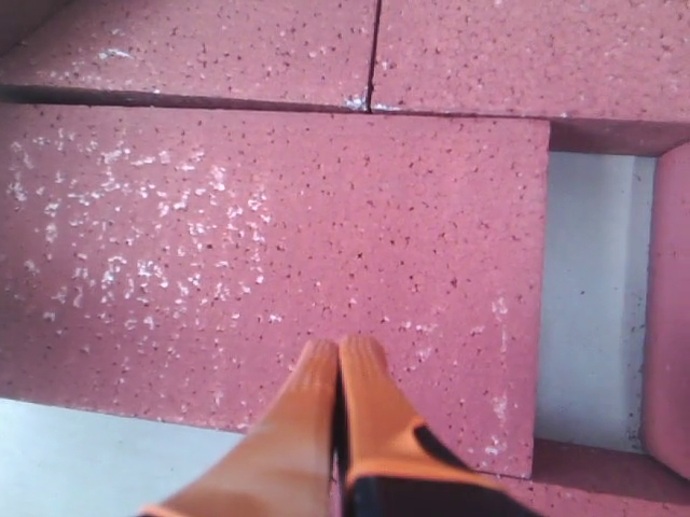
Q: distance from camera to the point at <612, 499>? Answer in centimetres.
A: 16.7 cm.
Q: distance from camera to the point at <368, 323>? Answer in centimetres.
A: 18.7 cm.
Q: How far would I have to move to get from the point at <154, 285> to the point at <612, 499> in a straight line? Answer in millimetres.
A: 173 mm.
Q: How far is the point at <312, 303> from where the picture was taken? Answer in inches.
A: 7.5 in.
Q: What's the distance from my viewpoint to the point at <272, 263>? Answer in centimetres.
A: 19.6 cm.
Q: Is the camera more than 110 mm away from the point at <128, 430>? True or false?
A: True.
